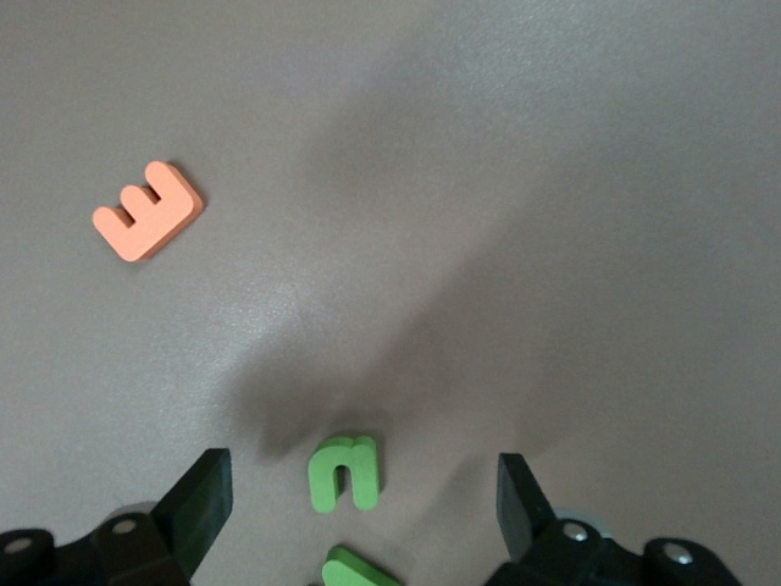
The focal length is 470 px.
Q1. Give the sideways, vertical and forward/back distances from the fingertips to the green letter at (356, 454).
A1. left 2 millimetres / up 9 millimetres / back 2 millimetres

